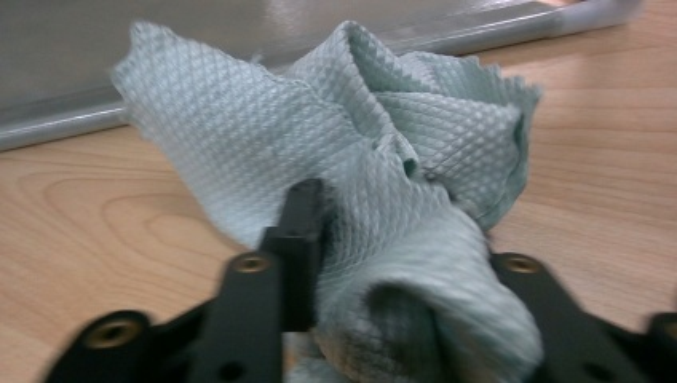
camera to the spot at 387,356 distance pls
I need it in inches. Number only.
2.7
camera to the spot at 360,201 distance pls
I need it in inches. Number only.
3.5
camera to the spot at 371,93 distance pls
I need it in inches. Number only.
3.8
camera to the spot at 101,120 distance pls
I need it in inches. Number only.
6.0
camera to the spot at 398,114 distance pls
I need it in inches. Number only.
3.9
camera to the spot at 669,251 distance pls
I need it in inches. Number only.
4.0
